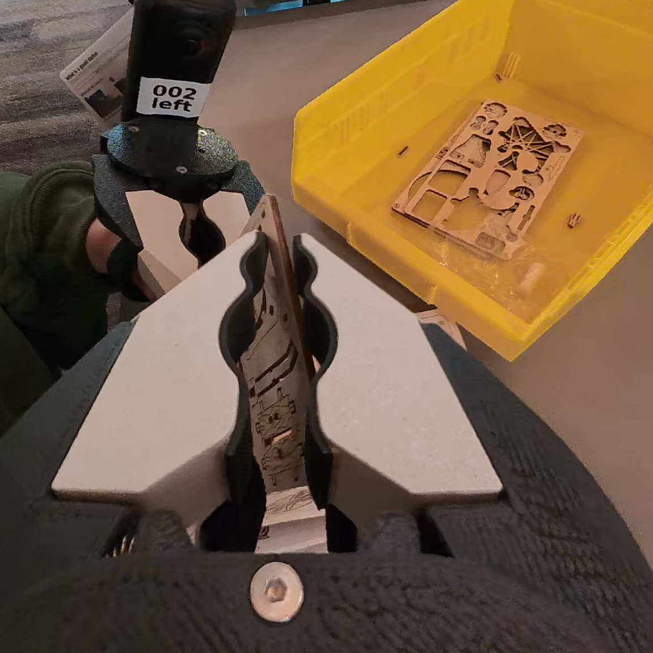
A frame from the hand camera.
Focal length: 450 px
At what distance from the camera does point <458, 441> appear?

Roughly 0.076 m.

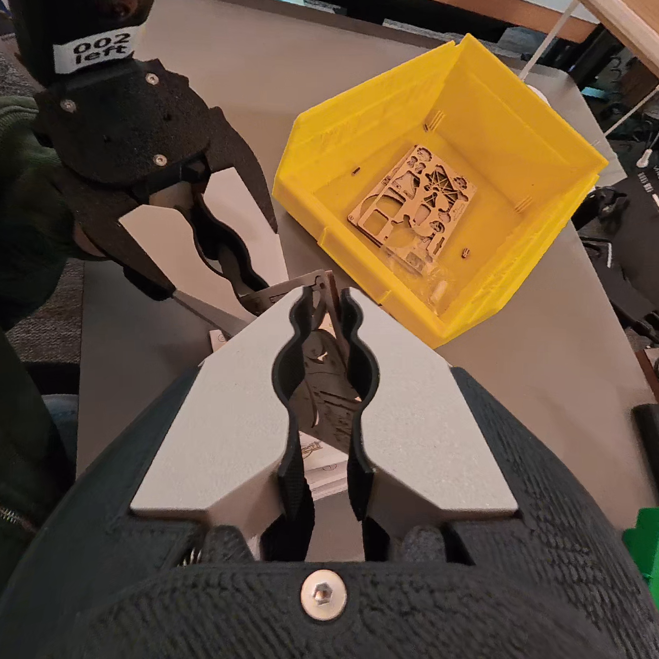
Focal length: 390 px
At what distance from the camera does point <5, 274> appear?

Roughly 0.239 m.

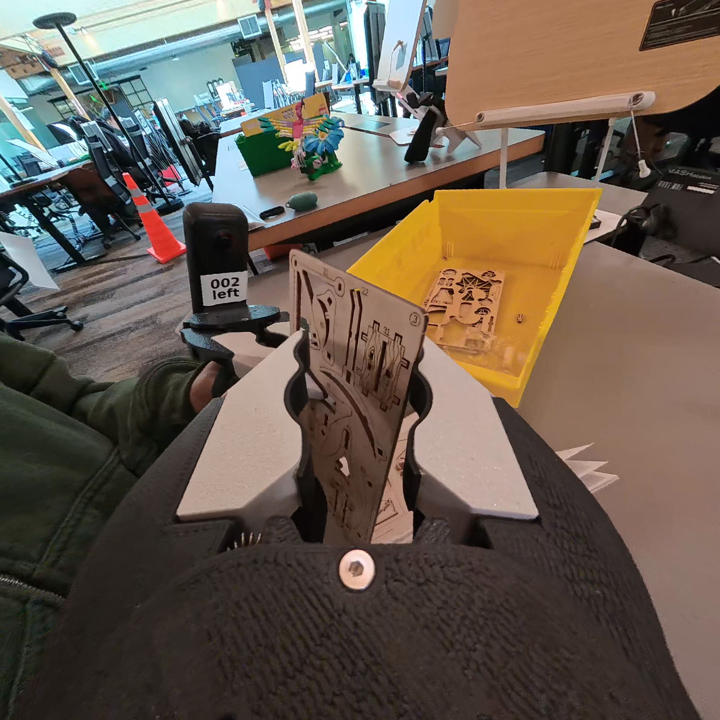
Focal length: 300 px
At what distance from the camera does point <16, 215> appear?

Roughly 4.200 m.

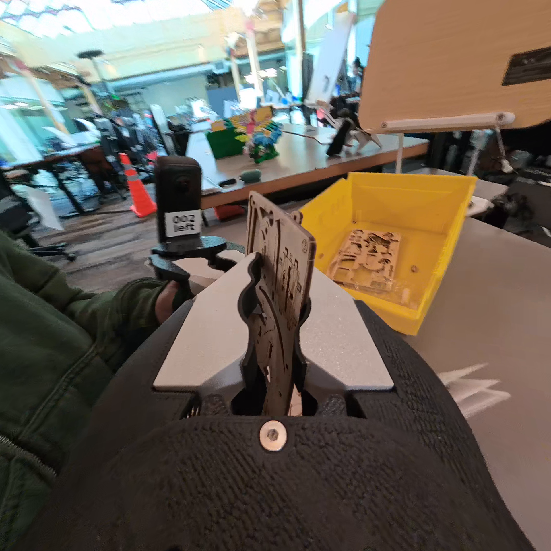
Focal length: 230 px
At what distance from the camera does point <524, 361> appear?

Roughly 0.239 m.

